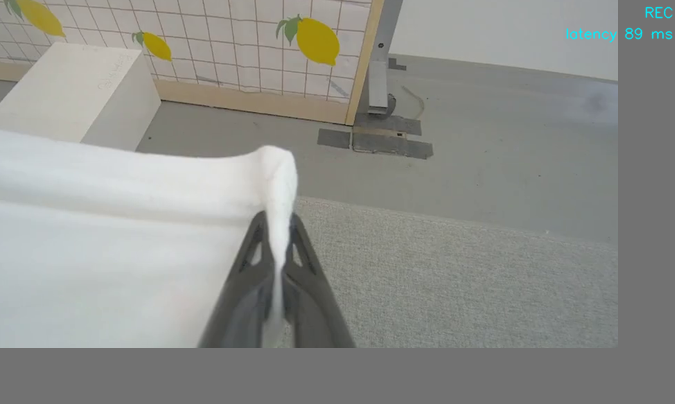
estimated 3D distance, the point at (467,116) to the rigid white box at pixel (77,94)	848 millimetres
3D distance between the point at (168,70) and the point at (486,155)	721 millimetres
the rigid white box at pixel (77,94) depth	616 millimetres
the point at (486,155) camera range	781 millimetres
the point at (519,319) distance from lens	214 millimetres
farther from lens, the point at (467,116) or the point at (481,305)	the point at (467,116)
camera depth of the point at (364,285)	215 millimetres
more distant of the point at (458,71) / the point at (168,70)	the point at (458,71)
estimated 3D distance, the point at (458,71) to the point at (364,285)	822 millimetres
